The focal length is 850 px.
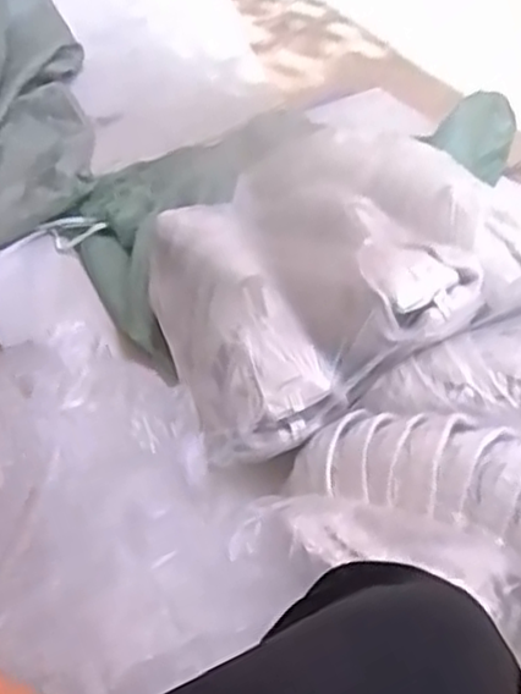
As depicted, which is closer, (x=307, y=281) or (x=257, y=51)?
(x=307, y=281)

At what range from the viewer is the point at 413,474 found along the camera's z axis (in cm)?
79.0

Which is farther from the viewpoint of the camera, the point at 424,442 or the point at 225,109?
the point at 225,109

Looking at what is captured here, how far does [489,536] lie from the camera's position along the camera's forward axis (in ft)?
2.425

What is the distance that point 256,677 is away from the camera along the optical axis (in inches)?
15.44

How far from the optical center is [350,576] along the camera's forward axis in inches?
18.78

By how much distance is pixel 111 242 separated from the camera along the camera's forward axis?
4.067ft

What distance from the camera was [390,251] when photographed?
0.917m

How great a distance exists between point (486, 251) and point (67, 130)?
86.5cm

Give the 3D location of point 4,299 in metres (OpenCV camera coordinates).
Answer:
(-0.372, -0.068, 1.250)

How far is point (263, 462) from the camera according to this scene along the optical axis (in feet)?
2.949

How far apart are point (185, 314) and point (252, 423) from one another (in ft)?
0.592

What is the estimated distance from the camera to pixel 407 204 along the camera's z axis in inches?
38.45

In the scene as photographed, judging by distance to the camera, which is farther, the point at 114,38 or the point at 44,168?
the point at 114,38

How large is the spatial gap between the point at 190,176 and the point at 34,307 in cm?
30.3

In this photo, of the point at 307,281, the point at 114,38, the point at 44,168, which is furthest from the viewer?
the point at 114,38

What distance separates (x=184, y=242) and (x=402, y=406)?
0.330m

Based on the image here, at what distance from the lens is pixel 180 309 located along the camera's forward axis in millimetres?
984

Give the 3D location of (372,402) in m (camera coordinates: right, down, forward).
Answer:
(0.117, 0.058, 0.878)

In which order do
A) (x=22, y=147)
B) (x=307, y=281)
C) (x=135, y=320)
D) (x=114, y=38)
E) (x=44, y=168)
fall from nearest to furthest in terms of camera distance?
(x=307, y=281)
(x=135, y=320)
(x=44, y=168)
(x=22, y=147)
(x=114, y=38)

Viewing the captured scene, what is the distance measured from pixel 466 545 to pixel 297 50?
1.139m

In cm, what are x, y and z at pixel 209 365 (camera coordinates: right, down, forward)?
(-5.5, 2.1, 92.7)

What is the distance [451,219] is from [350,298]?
6.92 inches
